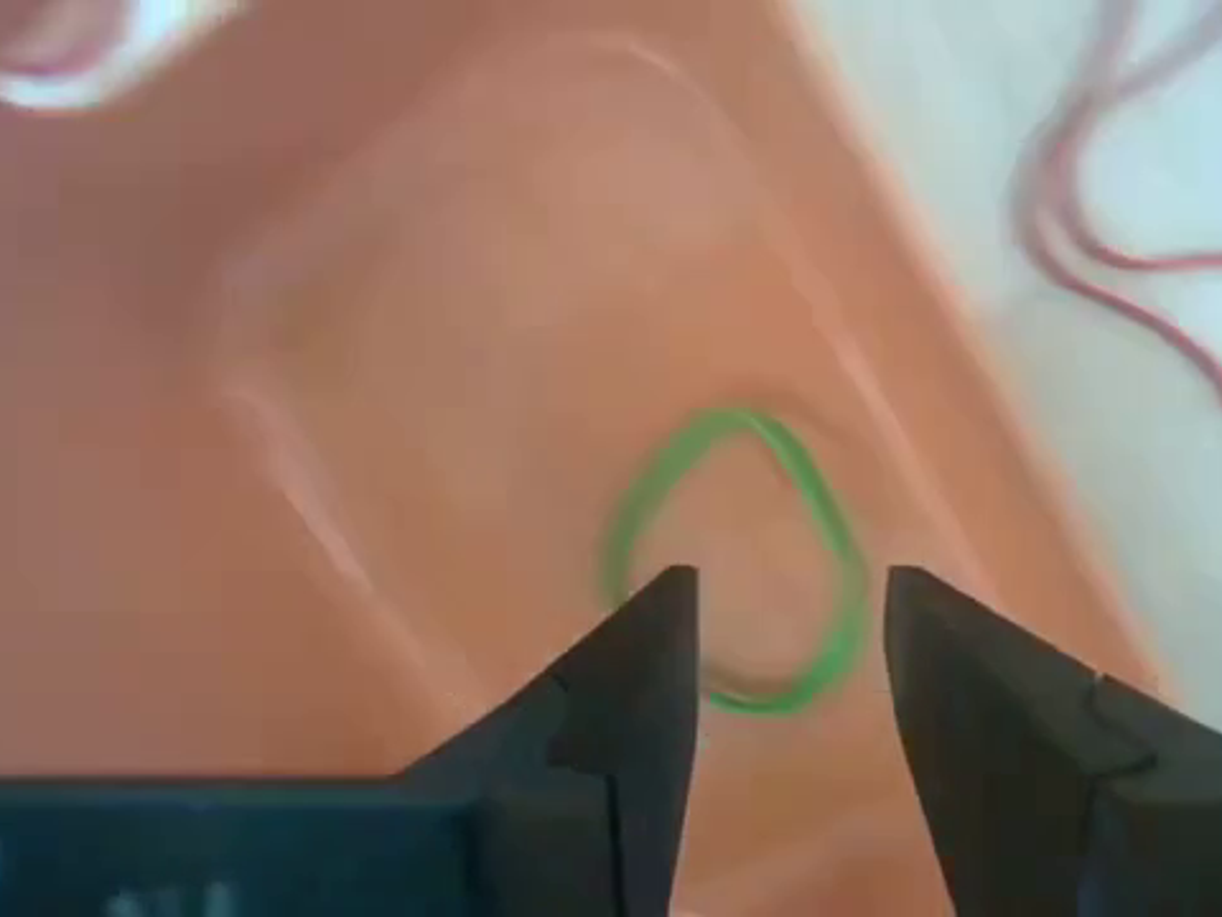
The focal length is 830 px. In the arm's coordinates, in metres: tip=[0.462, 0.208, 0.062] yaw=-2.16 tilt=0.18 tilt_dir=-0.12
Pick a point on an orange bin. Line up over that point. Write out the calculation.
Orange bin: pixel (334, 296)
Where the gripper would land: (784, 486)
Gap right in the image ≈ -0.089 m
Gap up in the image ≈ 0.038 m
Image right, in the arm's axes = (cos(yaw), sin(yaw)) = (cos(-2.16), sin(-2.16)) = (-0.556, -0.831)
Image up, in the arm's axes = (-sin(yaw), cos(yaw)) = (0.831, -0.556)
Move = gap right × image right + gap up × image up = -0.089 × (-0.556, -0.831) + 0.038 × (0.831, -0.556) = (0.081, 0.053) m
Goal = tip + move = (0.462, 0.208) + (0.081, 0.053) = (0.543, 0.261) m
Distance to move = √(0.081² + 0.053²) = 0.097 m
Lined up before the move (within 0.02 m)? 0.097 ≥ 0.02, so no
